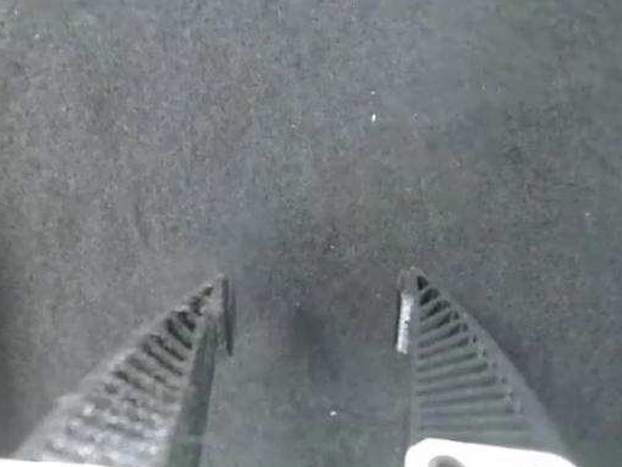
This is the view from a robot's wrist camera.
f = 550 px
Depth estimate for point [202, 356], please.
4.1 in.
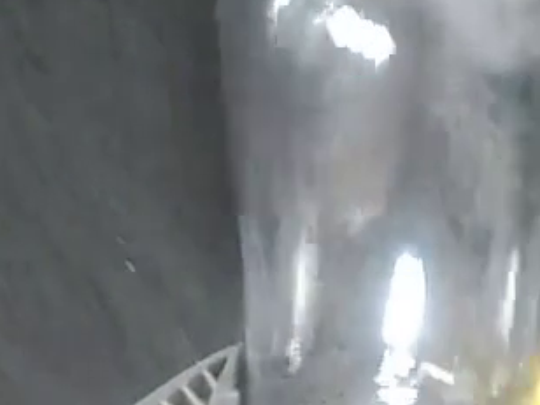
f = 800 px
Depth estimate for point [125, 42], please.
5.1 in.
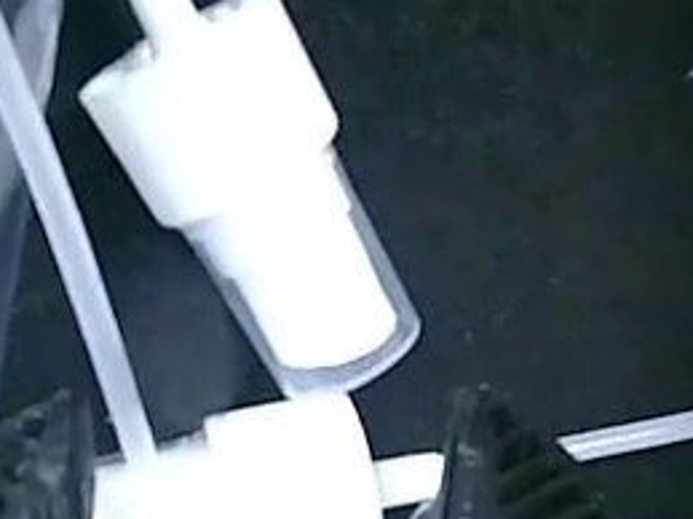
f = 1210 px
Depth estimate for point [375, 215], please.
5.7 in.
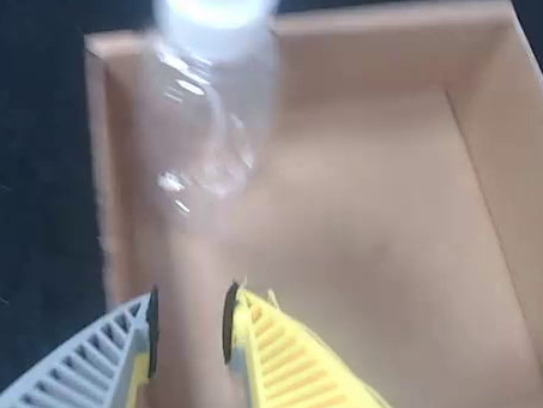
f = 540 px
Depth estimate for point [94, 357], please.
3.9 in.
